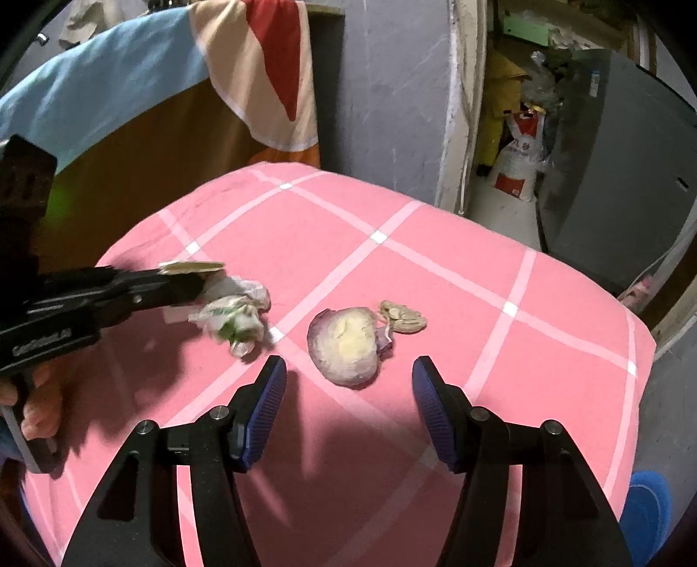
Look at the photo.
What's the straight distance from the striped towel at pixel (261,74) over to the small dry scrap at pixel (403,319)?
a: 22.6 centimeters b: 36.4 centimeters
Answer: b
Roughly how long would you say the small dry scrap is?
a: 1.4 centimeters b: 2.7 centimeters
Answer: b
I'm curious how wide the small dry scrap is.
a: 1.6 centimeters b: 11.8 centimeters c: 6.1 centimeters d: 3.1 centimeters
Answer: a
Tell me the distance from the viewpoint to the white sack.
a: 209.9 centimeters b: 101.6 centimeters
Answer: b
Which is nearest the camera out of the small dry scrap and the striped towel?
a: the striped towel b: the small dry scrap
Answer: b
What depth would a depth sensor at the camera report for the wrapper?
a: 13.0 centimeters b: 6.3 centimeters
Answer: a
